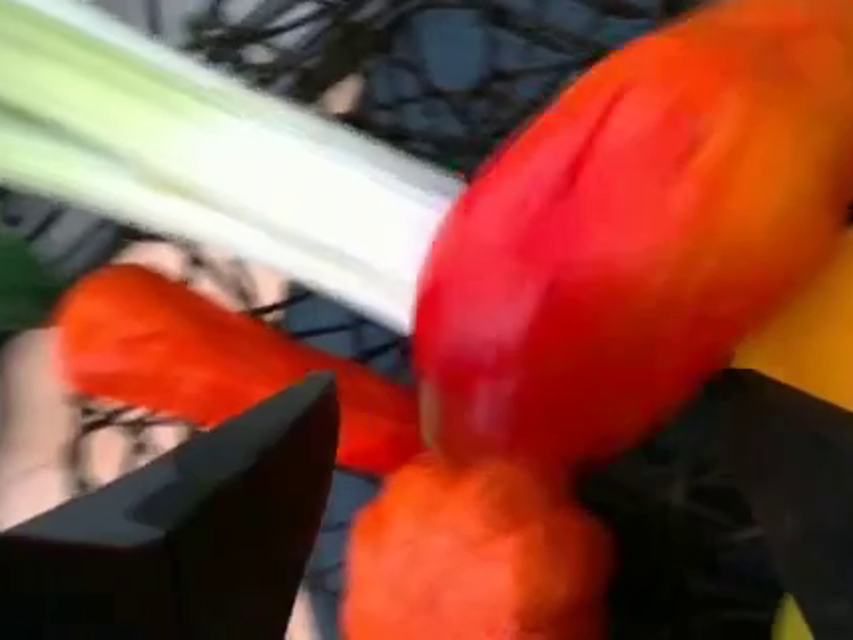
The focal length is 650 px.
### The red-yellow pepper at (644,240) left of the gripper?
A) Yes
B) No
B

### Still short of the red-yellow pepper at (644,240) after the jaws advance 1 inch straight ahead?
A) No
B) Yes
A

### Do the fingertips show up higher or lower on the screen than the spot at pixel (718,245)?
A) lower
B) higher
A

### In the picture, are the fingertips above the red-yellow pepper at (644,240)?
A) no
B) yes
A

